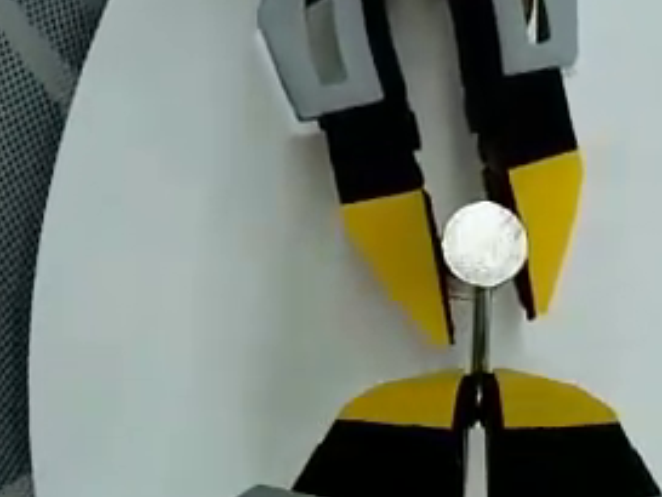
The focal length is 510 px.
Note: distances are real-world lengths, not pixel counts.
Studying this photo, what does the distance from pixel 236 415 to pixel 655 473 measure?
154 millimetres

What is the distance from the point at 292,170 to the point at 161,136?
0.061 meters

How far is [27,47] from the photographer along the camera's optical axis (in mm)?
214

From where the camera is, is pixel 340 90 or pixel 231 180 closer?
pixel 340 90

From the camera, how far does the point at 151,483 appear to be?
18.7cm

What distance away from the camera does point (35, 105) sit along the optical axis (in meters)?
0.227

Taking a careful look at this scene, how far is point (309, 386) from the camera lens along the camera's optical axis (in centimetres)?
17.9

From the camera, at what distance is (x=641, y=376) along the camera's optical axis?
15.6 cm

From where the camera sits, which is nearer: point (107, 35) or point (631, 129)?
point (631, 129)

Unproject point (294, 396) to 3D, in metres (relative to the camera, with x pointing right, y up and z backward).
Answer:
(-0.015, -0.053, -0.180)

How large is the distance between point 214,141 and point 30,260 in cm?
13.4

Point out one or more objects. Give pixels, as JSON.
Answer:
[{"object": "thin wire cotter pin", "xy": [478, 321]}]

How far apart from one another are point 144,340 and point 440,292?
0.398 feet

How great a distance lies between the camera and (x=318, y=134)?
0.189m

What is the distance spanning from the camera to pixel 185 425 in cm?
18.7

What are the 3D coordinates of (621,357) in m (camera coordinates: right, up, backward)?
(0.099, -0.043, -0.158)

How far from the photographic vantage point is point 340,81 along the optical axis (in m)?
0.117

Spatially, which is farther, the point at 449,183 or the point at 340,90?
the point at 449,183
